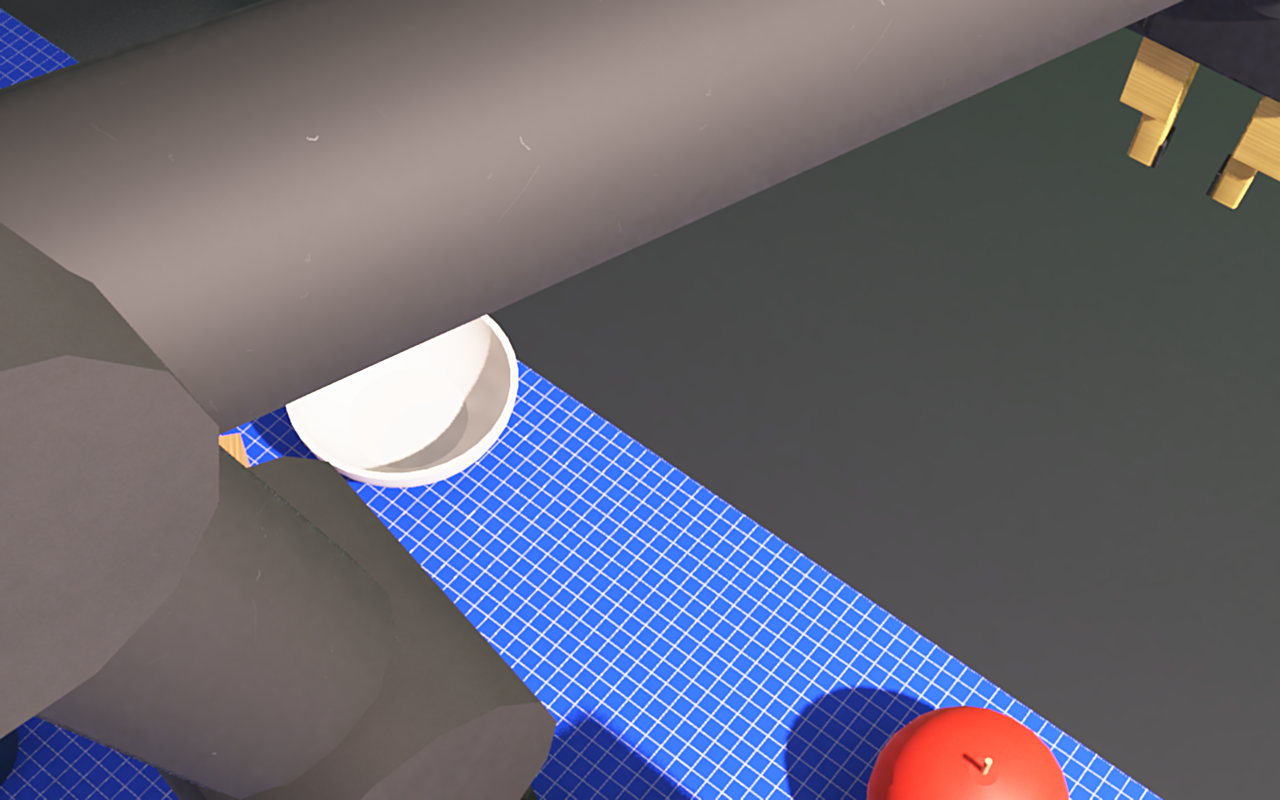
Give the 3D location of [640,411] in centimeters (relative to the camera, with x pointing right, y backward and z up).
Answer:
(0.0, -158.5, -1.0)

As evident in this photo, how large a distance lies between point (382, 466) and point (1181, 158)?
3.926 feet

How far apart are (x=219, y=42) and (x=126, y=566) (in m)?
0.105

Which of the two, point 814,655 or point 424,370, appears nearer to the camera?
point 814,655

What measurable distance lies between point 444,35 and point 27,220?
0.092m

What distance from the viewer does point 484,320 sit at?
829 millimetres

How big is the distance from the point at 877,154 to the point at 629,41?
4.683 feet

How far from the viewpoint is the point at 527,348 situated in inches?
63.89

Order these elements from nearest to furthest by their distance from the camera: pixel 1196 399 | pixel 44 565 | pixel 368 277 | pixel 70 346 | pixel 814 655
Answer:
1. pixel 70 346
2. pixel 44 565
3. pixel 368 277
4. pixel 814 655
5. pixel 1196 399

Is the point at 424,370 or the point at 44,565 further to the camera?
the point at 424,370

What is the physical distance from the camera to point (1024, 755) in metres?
0.673

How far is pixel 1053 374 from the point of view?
5.302 ft

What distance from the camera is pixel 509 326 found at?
5.370 ft

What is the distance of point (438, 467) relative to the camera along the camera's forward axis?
783 millimetres

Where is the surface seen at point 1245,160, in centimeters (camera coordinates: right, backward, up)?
(26.3, -75.7, 10.4)

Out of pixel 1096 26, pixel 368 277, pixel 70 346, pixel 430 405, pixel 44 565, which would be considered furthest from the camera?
pixel 430 405

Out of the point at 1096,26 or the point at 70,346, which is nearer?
the point at 70,346

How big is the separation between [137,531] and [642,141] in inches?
5.22

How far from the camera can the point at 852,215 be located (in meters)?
1.720

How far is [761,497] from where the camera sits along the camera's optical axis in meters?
1.536

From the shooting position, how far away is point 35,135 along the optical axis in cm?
32.4

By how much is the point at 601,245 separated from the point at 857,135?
7.7cm

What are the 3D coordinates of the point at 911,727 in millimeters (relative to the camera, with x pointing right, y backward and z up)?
(108, -693, -130)
